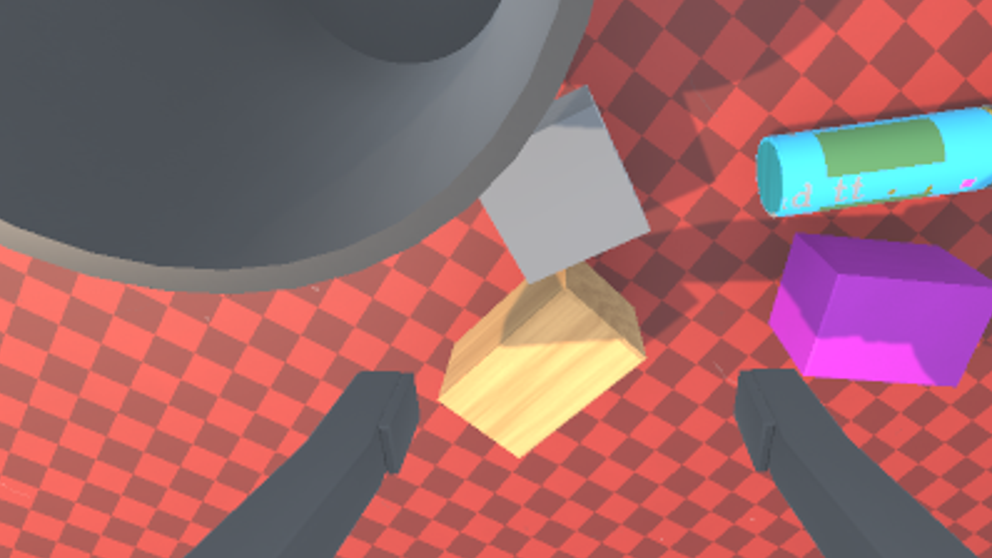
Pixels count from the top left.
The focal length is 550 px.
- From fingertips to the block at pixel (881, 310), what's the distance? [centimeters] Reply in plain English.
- Distance from the claw tips to the block at pixel (881, 310) is estimated at 8.3 centimeters.
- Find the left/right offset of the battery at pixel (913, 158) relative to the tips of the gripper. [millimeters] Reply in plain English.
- The left/right displacement of the battery at pixel (913, 158) relative to the tool tip is 81 millimeters to the right.
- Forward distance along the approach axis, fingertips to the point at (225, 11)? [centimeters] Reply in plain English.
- Moving straight along its axis, the tool tip reaches the level of the point at (225, 11) after 2.0 centimeters.
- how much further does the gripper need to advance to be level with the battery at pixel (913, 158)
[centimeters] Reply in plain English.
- To be level with the battery at pixel (913, 158), the gripper must still advance 3.5 centimeters.
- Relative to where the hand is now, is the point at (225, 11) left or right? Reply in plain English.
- Measured against the claw, the point at (225, 11) lies left.
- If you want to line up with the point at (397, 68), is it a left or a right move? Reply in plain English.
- Measured against the claw, the point at (397, 68) lies left.
